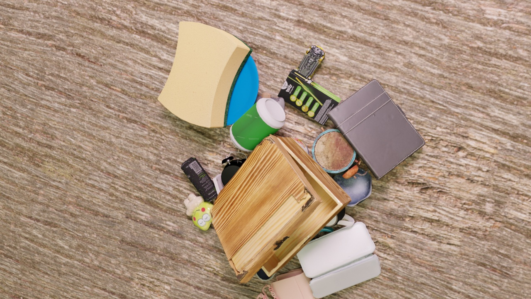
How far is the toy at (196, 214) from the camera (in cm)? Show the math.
Edges: (200, 196), (200, 229)
Physical size ≈ 10.0 cm
Size in the image = 229 - 196 = 33 px
Focal length ≈ 380 px
Distance = focal length · physical size / size in the image = 380 · 10.0 / 33 = 115.2 cm
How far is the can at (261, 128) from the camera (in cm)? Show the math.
Edges: (235, 145), (280, 104)
Physical size ≈ 15.4 cm
Size in the image = √((280 - 235)² + (145 - 104)²) = 61 px
Distance = focal length · physical size / size in the image = 380 · 15.4 / 61 = 95.9 cm
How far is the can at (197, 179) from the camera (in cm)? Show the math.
Edges: (186, 160), (215, 199)
Physical size ≈ 14.2 cm
Size in the image = √((215 - 186)² + (199 - 160)²) = 49 px
Distance = focal length · physical size / size in the image = 380 · 14.2 / 49 = 110.1 cm
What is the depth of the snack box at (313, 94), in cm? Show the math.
Edges: (287, 76), (334, 107)
Physical size ≈ 14.9 cm
Size in the image = √((334 - 287)² + (107 - 76)²) = 56 px
Distance = focal length · physical size / size in the image = 380 · 14.9 / 56 = 101.1 cm
